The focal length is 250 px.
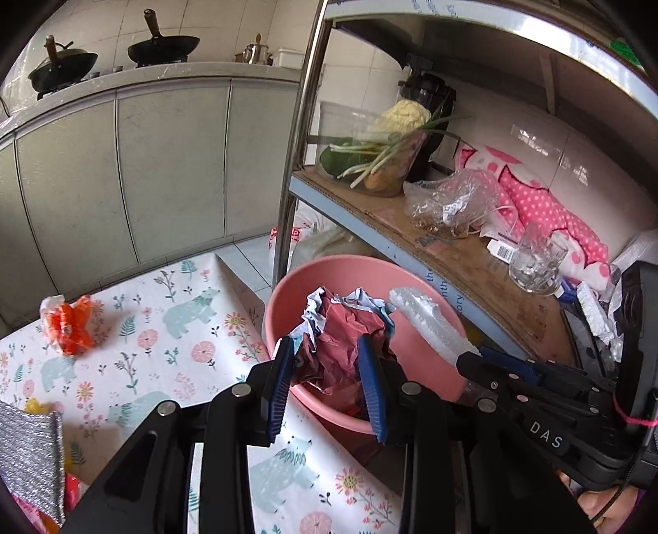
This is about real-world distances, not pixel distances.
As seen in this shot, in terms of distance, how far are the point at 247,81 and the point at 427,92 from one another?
1.998ft

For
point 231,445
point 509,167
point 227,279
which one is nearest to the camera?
point 231,445

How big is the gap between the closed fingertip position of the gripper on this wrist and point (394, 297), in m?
0.10

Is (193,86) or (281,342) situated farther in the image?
(193,86)

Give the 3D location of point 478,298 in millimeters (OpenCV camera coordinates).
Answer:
(197, 24, 287)

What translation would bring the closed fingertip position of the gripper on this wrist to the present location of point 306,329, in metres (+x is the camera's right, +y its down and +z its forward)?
(-0.010, -0.009, 0.001)

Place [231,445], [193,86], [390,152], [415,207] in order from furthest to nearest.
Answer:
[193,86] > [390,152] > [415,207] > [231,445]

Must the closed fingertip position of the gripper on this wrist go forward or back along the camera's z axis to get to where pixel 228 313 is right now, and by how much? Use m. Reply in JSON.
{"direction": "forward", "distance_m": 0.096}

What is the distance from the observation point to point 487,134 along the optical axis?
0.47 meters

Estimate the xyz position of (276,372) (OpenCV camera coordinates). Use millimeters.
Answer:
(-18, 34, 86)

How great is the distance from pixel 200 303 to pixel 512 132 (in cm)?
72.7

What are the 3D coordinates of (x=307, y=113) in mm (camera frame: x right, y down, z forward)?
(-38, -332, 427)

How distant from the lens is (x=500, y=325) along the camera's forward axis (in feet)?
0.87

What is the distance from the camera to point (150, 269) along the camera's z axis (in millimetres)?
855

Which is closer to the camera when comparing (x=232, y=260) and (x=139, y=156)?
(x=139, y=156)

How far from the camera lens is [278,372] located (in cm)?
8.7

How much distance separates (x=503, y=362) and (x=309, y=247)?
46.3 centimetres

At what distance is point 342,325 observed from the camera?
0.14m

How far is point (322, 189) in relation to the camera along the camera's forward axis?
44.5cm

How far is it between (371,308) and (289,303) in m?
0.14

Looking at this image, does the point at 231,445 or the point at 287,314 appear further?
the point at 287,314

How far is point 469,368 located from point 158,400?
23.7 cm

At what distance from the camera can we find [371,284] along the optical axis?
1.150ft

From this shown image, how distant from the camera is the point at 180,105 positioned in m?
0.56

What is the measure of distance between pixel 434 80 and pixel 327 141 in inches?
13.02

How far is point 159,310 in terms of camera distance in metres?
0.21

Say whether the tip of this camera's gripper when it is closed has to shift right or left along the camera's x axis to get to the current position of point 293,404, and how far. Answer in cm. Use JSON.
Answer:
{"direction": "left", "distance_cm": 2.5}
